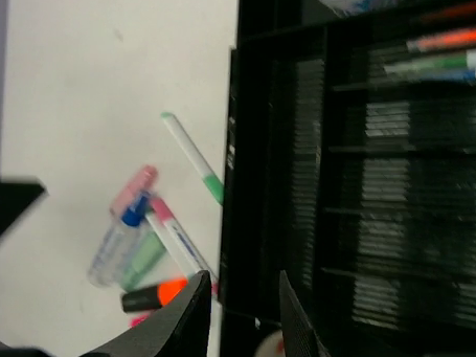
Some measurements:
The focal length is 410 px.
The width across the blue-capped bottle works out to 32 millimetres.
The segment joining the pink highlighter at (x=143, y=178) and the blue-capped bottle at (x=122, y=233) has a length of 64 millimetres.
